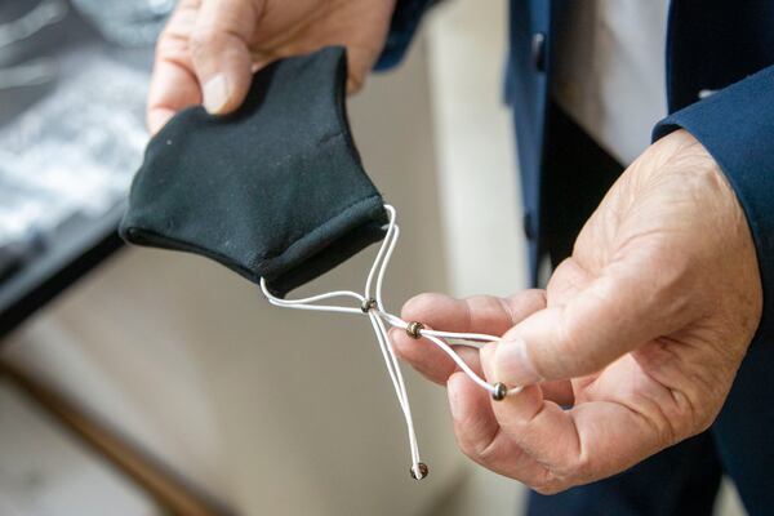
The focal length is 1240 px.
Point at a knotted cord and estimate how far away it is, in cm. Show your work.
Pixel: (382, 337)
Endpoints: (263, 280), (496, 399)
Span in pixels = √((496 - 263)² + (399 - 280)²) = 262 px
Actual span ≈ 9.3 cm
Distance = focal length × actual span / span in pixels = 1240 × 9.3 / 262 = 44.0 cm
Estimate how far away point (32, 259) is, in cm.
57.4
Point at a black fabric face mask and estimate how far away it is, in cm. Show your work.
Pixel: (262, 179)
Endpoints: (120, 231), (352, 146)
Span in pixels = √((352 - 120)² + (231 - 146)²) = 247 px
Actual span ≈ 9.3 cm
Distance = focal length × actual span / span in pixels = 1240 × 9.3 / 247 = 46.7 cm
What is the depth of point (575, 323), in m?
0.37
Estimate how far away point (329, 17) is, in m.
0.58
